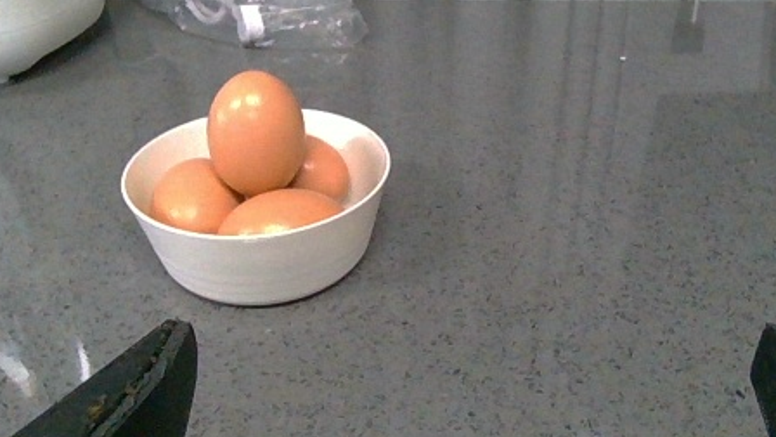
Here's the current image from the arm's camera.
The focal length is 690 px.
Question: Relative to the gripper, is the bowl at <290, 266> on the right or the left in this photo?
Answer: Left.

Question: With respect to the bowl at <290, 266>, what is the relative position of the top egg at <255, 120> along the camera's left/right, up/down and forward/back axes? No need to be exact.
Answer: Left 16 mm; up 59 mm; forward 11 mm.

